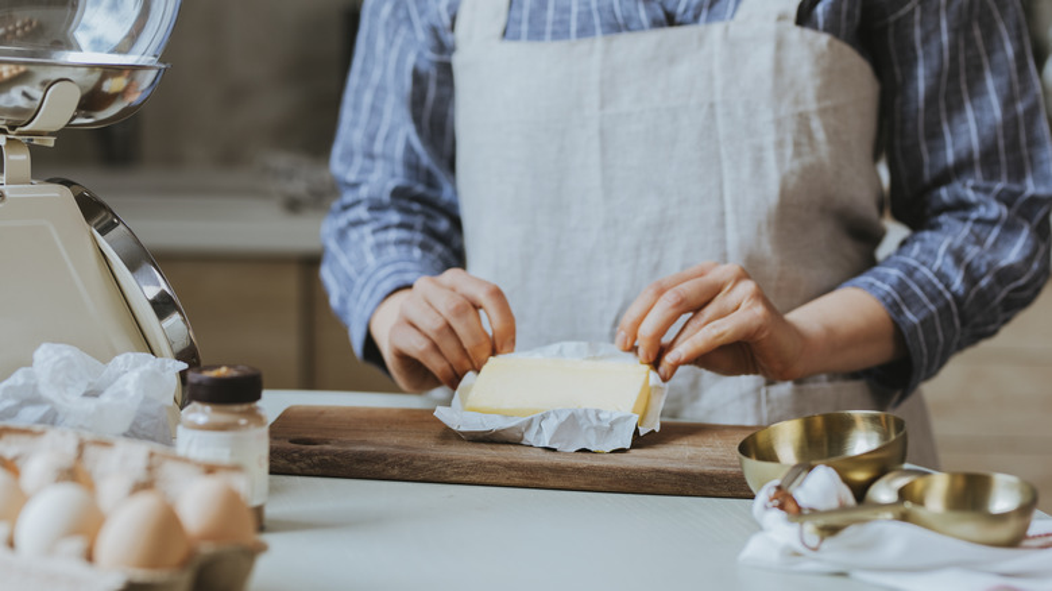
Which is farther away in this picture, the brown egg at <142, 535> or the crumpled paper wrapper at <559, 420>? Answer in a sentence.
The crumpled paper wrapper, it's more distant.

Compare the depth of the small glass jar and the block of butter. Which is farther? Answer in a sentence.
The block of butter, it's more distant.

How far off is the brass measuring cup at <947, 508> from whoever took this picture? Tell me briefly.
36.1 in from the camera.

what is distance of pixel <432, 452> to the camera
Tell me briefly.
Roughly 42.4 in from the viewpoint.

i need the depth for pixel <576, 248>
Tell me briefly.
Estimated at 53.8 in.

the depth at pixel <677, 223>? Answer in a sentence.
It's 52.8 in away.

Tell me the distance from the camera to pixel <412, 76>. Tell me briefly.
About 57.0 in from the camera.

